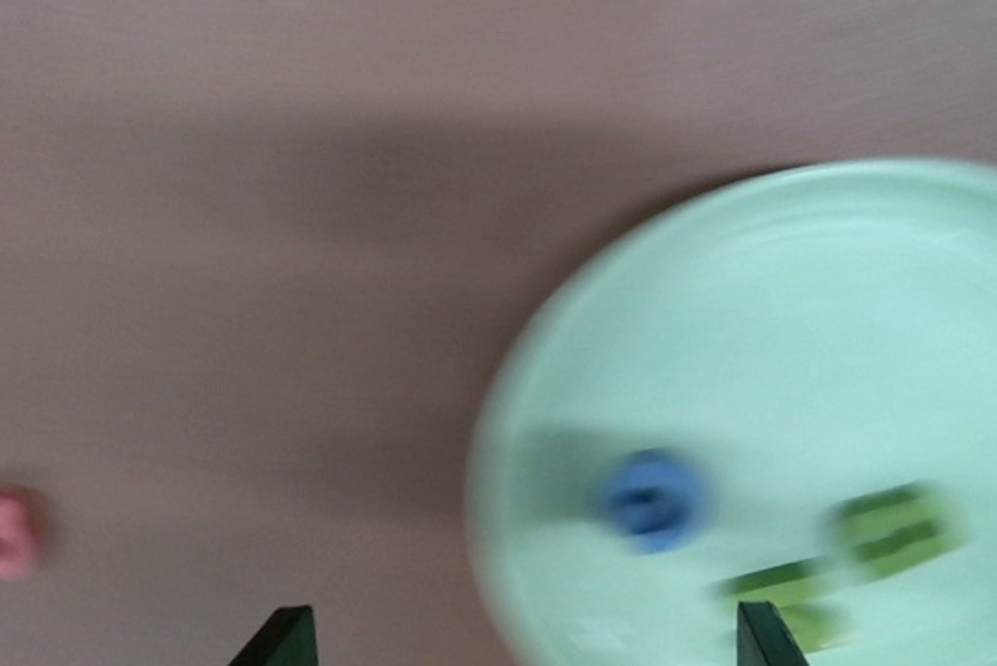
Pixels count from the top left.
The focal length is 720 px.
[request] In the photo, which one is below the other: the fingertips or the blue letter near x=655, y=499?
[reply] The fingertips appear below the blue letter near x=655, y=499 in the photo.
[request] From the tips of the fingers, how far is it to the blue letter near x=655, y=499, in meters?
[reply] Something like 0.065 meters.
